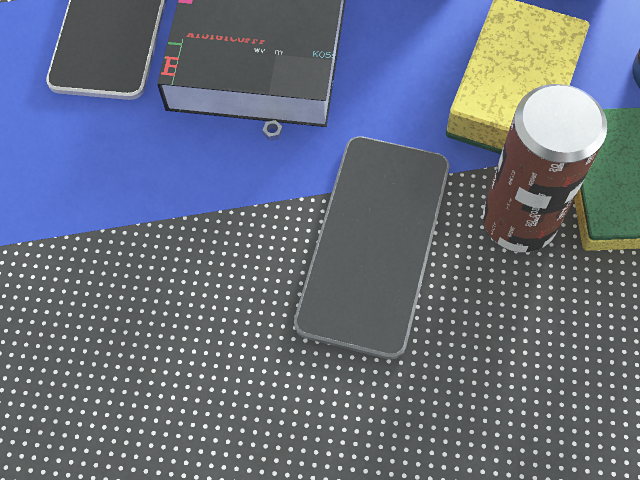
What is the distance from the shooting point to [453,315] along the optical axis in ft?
1.984

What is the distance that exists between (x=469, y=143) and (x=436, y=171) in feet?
0.124

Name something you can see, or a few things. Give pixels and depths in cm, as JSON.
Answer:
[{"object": "nut", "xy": [270, 126], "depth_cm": 66.6}, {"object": "sponge", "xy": [512, 68], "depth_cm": 64.5}]

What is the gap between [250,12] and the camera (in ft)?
2.198

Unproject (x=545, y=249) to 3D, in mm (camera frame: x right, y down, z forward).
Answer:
(157, 7, 624)

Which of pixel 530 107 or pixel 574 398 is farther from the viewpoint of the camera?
pixel 574 398

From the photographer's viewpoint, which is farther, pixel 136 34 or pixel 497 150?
pixel 136 34

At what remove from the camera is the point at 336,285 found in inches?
23.87

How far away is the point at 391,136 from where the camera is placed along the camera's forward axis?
664mm

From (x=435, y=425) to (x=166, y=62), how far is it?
321 mm

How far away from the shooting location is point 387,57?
27.32 inches

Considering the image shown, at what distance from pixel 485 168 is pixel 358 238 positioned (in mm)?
111

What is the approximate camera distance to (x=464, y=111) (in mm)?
631

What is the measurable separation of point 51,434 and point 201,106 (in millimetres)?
258

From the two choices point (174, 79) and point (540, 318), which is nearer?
point (540, 318)

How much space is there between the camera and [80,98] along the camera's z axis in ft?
2.243

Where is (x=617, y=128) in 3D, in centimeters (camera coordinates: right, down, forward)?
(21.2, -7.9, 63.5)

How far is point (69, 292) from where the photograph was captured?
0.617 meters
